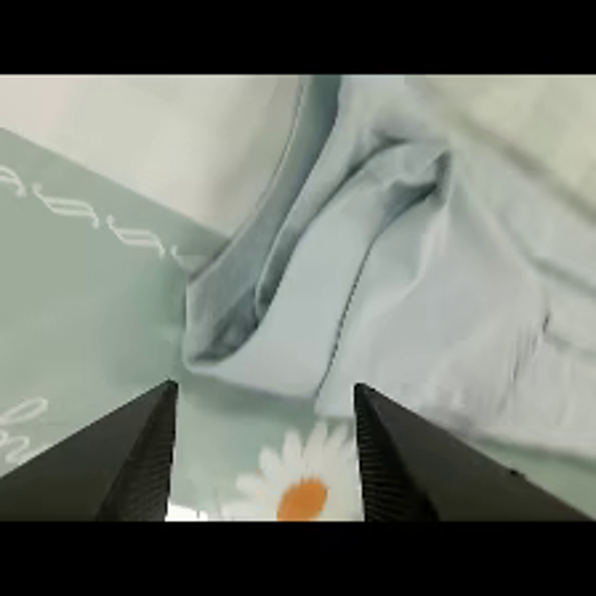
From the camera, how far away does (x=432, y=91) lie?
1.143ft

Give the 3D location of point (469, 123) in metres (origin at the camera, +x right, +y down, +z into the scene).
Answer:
(0.111, -0.107, 0.369)

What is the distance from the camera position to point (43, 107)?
26.8 cm

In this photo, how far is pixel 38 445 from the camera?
32.6 centimetres

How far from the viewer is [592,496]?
1.928ft

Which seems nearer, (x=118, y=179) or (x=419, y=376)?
(x=118, y=179)

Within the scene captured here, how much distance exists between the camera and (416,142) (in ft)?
1.18

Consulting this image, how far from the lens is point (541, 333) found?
0.48 m

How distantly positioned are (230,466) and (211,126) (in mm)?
201

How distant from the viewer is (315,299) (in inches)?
14.66

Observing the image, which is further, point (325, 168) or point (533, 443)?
point (533, 443)

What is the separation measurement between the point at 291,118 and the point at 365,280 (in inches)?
4.35

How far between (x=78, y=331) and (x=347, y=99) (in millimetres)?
178

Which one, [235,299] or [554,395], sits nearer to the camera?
[235,299]

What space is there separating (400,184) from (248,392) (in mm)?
149

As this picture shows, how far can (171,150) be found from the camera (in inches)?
11.76

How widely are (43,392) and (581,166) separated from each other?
0.36 m

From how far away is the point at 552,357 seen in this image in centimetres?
49.3

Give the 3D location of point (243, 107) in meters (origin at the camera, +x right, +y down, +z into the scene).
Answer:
(-0.016, -0.096, 0.306)

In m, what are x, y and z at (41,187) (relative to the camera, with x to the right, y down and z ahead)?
(-0.104, -0.053, 0.280)

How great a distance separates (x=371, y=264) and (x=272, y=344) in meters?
0.07
